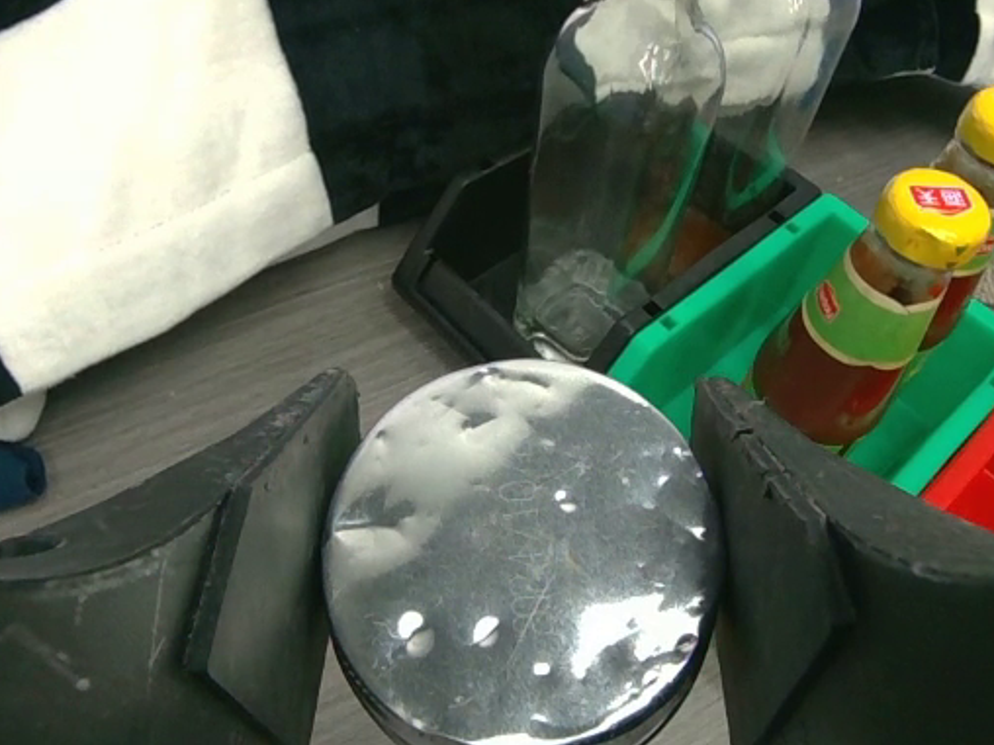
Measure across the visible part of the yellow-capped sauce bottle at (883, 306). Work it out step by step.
Real size ~ 3.7 cm
Endpoints: (834, 268), (922, 337)
Size in the image = sqrt((922 - 834)**2 + (337 - 268)**2) = 112 px
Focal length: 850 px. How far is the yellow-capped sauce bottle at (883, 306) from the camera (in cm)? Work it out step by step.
Depth = focal length * real size / size in the image = 850 * 3.7 / 112 = 28.1 cm
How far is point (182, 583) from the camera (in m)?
0.070
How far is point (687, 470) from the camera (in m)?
0.122
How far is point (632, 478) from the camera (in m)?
0.122
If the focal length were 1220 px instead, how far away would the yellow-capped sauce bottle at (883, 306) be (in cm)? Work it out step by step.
Depth = focal length * real size / size in the image = 1220 * 3.7 / 112 = 40.3 cm
